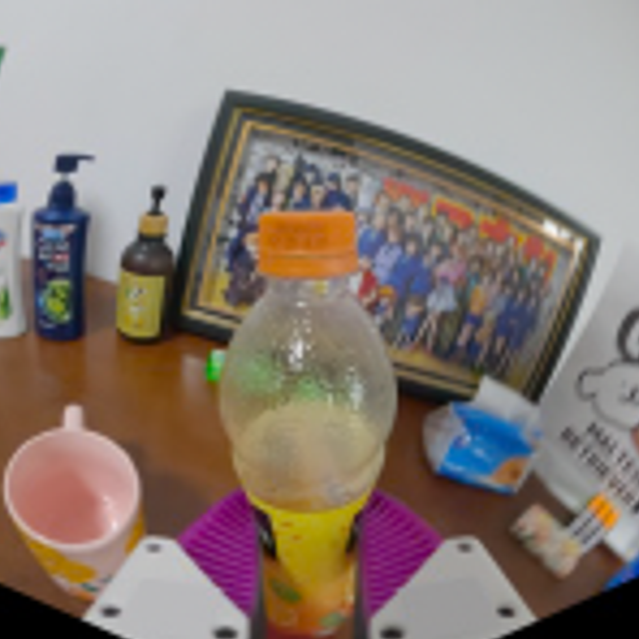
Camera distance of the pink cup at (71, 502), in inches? roughly 8.4 in
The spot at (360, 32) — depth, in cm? roughly 45.3 cm
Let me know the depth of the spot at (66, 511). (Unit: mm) roughly 209 mm
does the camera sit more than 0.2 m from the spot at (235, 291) yes
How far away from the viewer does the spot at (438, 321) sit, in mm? roughly 541 mm
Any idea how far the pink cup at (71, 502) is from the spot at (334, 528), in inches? roughly 9.2 in
